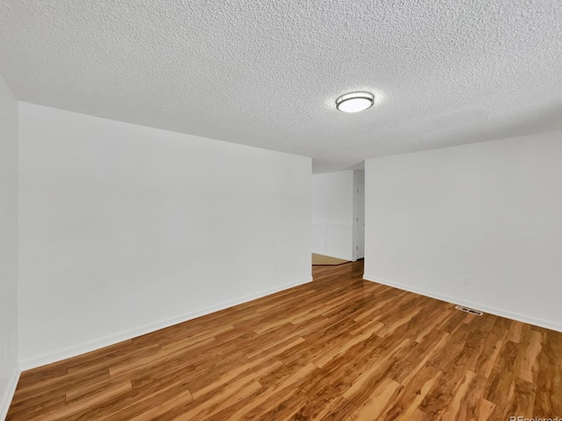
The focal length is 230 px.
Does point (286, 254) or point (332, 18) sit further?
point (286, 254)

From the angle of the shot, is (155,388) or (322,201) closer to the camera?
(155,388)

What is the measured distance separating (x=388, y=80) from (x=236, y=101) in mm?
1223

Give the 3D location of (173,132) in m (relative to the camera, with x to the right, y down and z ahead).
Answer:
(-1.34, -0.97, 2.78)

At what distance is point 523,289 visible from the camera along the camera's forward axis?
291 centimetres

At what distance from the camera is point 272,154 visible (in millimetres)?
3824

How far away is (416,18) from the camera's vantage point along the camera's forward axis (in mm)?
1084

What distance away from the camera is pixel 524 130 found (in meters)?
2.71

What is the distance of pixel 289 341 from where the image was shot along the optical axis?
2442 mm

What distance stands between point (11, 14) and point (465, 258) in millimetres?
4907

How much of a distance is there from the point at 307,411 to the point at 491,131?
11.6 feet

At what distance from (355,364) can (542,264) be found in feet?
9.01

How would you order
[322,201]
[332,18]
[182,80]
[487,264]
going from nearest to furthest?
1. [332,18]
2. [182,80]
3. [487,264]
4. [322,201]

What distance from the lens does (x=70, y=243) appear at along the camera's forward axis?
7.08 ft

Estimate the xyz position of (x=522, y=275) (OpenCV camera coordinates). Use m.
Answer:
(3.11, 0.84, 2.93)

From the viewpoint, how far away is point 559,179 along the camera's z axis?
2692 mm

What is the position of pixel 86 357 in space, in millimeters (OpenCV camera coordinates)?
(-1881, 1415, 2155)

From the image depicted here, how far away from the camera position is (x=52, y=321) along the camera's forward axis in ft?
6.80

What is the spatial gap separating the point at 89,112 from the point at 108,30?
142 centimetres

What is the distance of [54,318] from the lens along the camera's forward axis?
6.83 ft

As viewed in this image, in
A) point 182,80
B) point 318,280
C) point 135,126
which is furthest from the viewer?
point 318,280

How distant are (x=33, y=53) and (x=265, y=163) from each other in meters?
2.68
